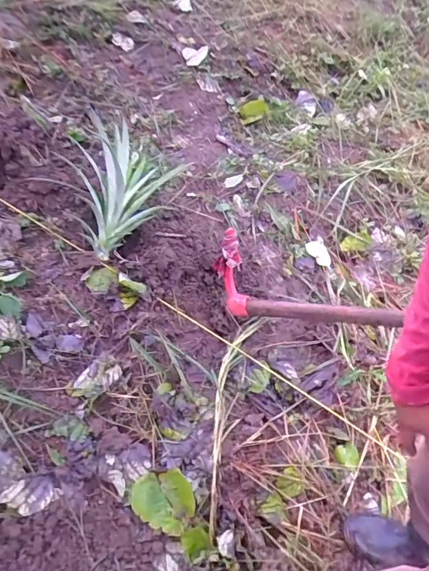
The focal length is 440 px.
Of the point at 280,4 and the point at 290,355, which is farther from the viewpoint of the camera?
the point at 280,4

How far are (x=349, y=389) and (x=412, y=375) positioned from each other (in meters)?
0.809

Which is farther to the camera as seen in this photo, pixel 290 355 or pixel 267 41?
pixel 267 41

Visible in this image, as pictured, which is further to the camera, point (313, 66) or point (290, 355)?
point (313, 66)

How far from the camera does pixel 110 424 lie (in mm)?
1015

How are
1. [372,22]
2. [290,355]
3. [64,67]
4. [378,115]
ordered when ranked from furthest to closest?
[372,22] > [378,115] > [64,67] > [290,355]

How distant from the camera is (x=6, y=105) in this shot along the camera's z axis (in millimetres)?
1456

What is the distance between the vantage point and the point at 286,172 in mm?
1680

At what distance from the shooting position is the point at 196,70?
183.8 centimetres

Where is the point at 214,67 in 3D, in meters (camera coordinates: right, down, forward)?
(0.001, -0.951, 1.920)

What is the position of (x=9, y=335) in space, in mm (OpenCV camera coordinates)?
(-487, 119, 1050)

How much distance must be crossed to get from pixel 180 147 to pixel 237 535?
1274 millimetres

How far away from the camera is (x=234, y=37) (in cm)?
198.8

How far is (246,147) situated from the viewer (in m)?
1.790

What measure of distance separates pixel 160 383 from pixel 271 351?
1.111 ft

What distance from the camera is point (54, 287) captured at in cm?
117.4

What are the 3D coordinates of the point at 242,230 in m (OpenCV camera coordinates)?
(0.094, -0.182, 1.475)

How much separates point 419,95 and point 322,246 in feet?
4.114

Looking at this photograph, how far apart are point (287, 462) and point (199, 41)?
1.696m

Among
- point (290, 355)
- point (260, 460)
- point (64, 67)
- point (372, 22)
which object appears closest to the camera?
point (260, 460)

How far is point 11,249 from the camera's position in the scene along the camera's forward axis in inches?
47.14

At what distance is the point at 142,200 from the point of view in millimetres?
1385

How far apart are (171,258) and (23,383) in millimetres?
512
